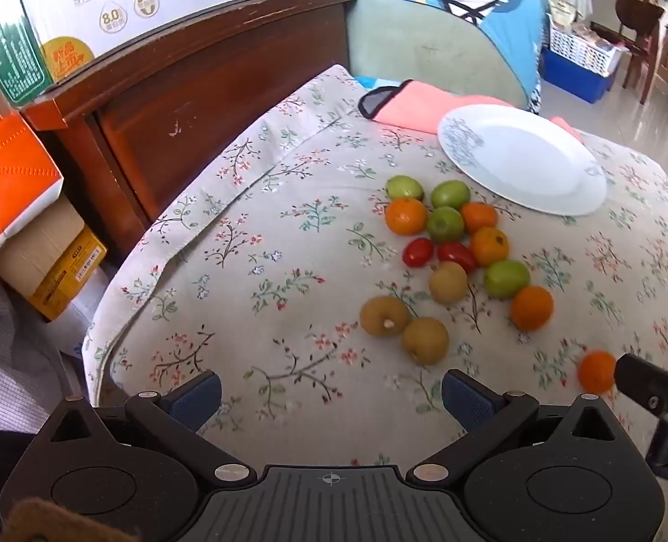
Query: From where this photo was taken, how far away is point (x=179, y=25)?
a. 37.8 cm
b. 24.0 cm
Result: b
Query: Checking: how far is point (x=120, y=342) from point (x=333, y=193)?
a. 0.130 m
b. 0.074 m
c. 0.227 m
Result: c
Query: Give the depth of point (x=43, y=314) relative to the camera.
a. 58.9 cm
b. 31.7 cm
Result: b
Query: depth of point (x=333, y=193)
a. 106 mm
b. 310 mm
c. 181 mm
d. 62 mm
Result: b
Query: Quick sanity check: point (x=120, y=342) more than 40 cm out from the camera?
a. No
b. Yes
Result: a
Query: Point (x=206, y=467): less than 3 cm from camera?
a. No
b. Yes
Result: a
